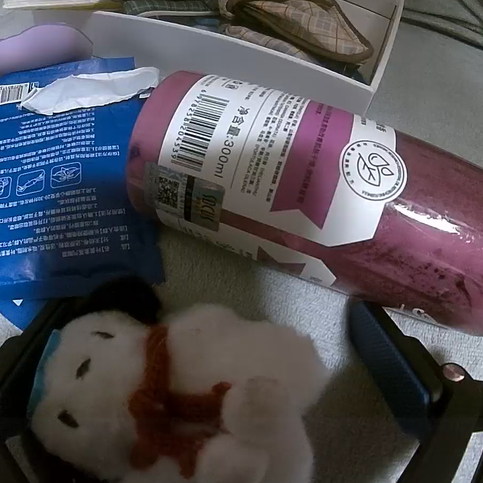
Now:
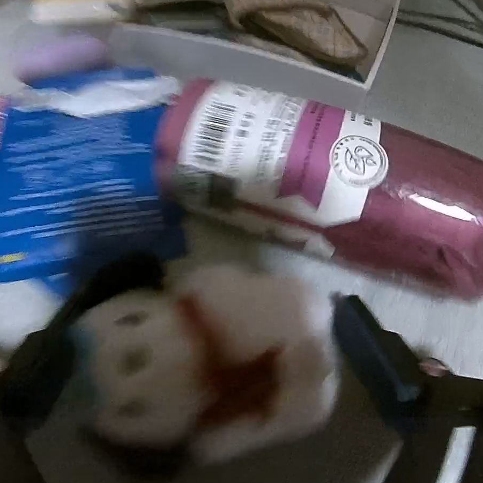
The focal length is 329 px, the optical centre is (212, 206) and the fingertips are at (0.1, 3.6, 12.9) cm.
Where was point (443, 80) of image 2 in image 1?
[443, 81]
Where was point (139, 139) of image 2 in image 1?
[109, 139]
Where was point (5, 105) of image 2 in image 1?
out of view
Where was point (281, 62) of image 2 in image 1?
[275, 56]
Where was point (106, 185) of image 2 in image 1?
[72, 195]
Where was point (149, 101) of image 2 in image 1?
[124, 95]
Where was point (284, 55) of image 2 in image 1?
[279, 49]
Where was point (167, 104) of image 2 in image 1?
[145, 98]
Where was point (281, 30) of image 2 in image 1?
[276, 22]
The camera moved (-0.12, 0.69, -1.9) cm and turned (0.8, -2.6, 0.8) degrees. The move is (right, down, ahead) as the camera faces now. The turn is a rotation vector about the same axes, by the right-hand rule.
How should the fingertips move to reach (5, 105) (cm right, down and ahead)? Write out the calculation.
Match in image 1: out of view, so can't triangulate
Estimated depth: about 16.9 cm
Right of the camera: about -12.9 cm
Down from the camera: about -6.3 cm
Offset = (right, down, depth) - fingertips = (-12.9, -6.3, 16.9) - (0.1, 3.6, 12.9) = (-13.0, -9.9, 4.0) cm
Between the fingers? no
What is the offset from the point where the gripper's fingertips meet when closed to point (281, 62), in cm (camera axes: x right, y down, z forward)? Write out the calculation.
Match in image 1: (275, 56)
Lens distortion: too large to triangulate
Estimated depth: about 15.1 cm
Right of the camera: about 3.5 cm
Down from the camera: about -7.2 cm
Offset = (right, down, depth) - fingertips = (3.5, -7.2, 15.1) - (0.1, 3.6, 12.9) = (3.4, -10.8, 2.2) cm
Between the fingers? no
